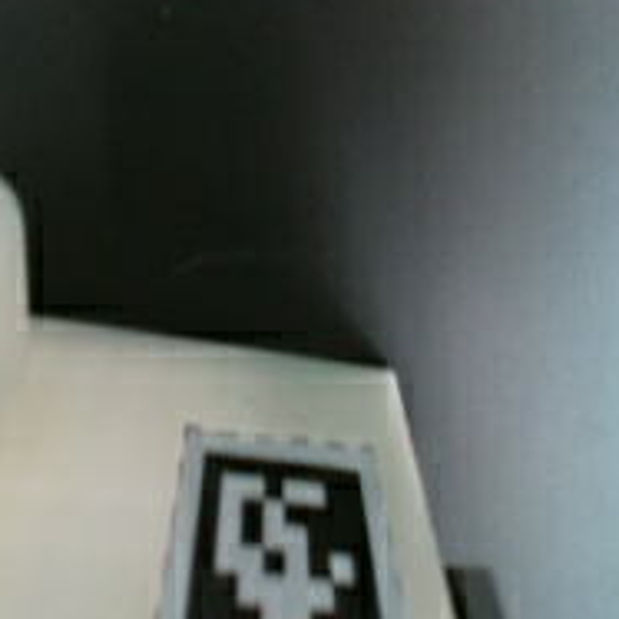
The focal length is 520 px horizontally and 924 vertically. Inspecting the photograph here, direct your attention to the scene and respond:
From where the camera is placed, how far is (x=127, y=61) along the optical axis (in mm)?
72

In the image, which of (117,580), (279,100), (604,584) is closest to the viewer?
(117,580)

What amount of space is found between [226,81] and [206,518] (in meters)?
0.034

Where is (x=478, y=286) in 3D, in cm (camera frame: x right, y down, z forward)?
(2.7, -0.2, 8.2)

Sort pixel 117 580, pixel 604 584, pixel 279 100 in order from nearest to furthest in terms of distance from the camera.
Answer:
pixel 117 580 → pixel 279 100 → pixel 604 584

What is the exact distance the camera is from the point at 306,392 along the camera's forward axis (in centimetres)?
7.8

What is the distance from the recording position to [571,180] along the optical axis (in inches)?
3.12

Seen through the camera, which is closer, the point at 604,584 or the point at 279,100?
the point at 279,100

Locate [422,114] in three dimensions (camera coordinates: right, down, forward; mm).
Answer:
(16, -16, 76)

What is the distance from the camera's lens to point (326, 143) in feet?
0.248

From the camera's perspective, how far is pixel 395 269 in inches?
3.18

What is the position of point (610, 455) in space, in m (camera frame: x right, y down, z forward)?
(0.053, 0.014, 0.091)

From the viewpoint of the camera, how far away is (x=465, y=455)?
0.089 m

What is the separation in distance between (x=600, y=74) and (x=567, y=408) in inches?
1.23

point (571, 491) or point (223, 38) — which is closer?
point (223, 38)

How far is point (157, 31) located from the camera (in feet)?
0.233

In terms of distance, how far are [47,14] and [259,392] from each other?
0.040 m

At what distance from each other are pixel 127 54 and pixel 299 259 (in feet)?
0.094

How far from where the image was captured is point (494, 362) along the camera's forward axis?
3.37 inches

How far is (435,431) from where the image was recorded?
8.8cm

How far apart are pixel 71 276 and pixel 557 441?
80mm

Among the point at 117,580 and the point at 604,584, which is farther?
the point at 604,584

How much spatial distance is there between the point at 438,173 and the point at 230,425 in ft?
0.121
